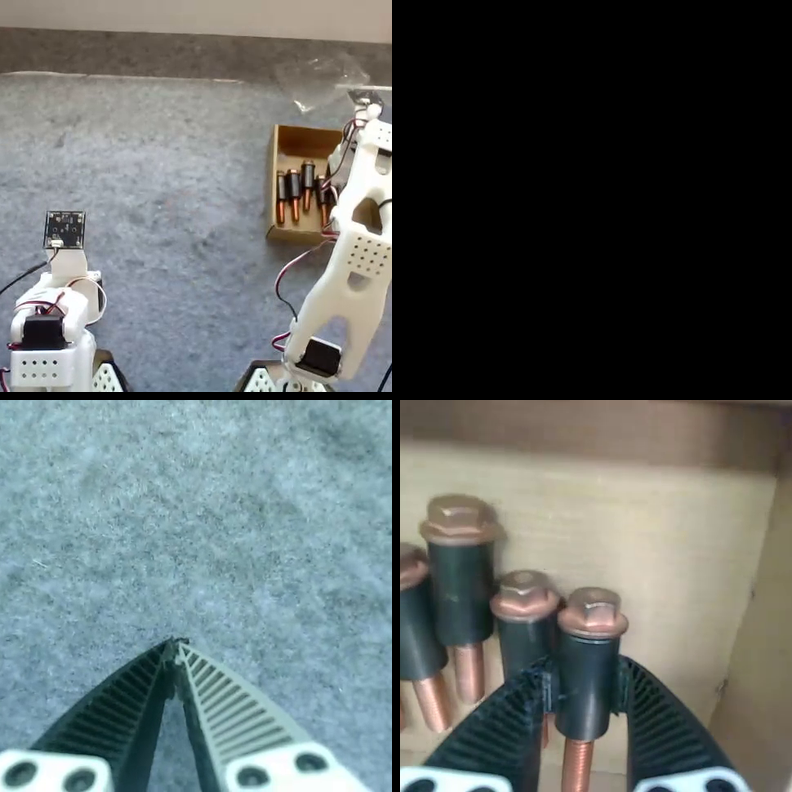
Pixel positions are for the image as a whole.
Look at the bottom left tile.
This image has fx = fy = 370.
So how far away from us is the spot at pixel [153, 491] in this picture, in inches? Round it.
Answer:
About 5 inches
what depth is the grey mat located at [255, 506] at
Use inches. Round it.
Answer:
About 5 inches
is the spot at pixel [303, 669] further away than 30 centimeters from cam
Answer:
No
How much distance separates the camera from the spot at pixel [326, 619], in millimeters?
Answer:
About 134 millimeters
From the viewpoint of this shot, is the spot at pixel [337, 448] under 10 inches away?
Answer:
Yes
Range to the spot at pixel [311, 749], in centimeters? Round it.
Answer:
About 8 centimeters
